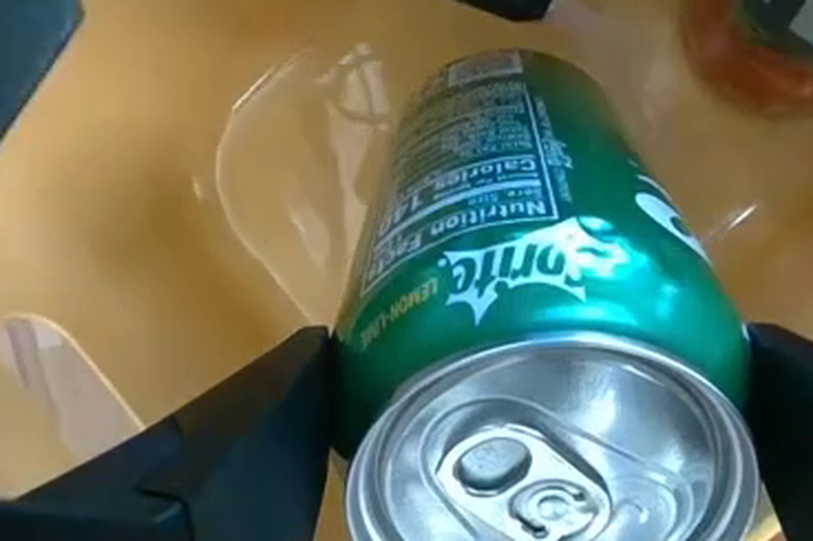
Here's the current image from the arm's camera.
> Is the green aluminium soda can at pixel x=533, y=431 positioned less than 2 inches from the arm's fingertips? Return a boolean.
True
